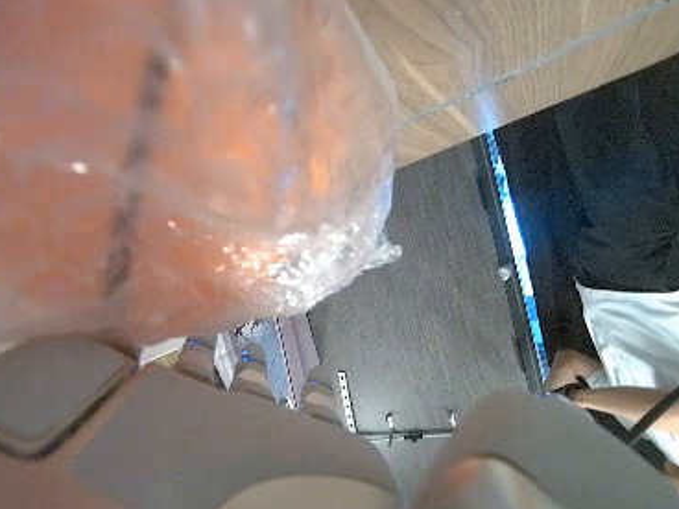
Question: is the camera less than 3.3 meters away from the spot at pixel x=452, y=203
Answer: yes

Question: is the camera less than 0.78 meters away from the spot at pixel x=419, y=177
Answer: no

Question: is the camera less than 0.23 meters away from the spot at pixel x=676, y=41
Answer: no

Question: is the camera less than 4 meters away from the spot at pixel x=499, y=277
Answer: yes

